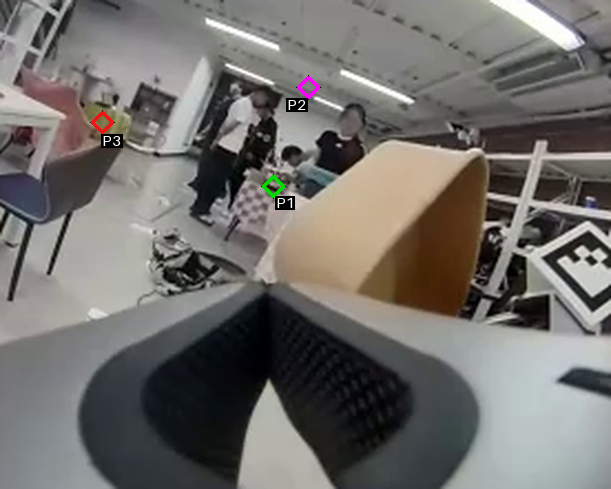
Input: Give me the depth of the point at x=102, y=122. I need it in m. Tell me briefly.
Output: 3.18 m or so.
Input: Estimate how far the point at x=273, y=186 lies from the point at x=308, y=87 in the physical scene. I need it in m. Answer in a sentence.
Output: That's roughly 2.03 m.
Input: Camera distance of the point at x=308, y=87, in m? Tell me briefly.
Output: Roughly 4.37 m.
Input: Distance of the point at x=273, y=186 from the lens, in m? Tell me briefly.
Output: 3.24 m from the camera.
